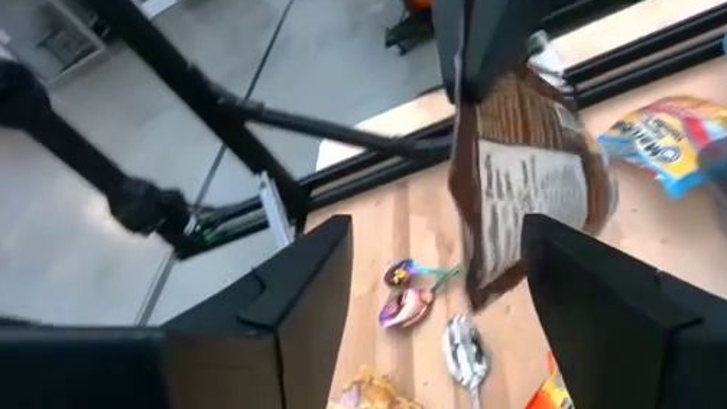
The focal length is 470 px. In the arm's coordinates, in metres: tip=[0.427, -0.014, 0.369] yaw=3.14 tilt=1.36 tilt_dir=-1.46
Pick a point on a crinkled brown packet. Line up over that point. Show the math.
Crinkled brown packet: at (518, 184)
Spot straight below the gripper: (467, 277)
Offset right in the image ≈ 0.020 m
Offset up in the image ≈ 0.021 m
Image right, in the arm's axes = (cos(yaw), sin(yaw)) = (cos(3.14), sin(3.14)) = (-1.000, 0.002)
Image up, in the arm's axes = (-sin(yaw), cos(yaw)) = (-0.002, -1.000)
Move = offset right × image right + offset up × image up = 0.020 × (-1.000, 0.002) + 0.021 × (-0.002, -1.000) = (-0.020, -0.021) m
New position = tip + move = (0.427, -0.014) + (-0.020, -0.021) = (0.407, -0.035) m
Distance to move = √((-0.020)² + (-0.021)²) = 0.029 m
Already lined up (within 0.02 m)? 0.029 ≥ 0.02, so no
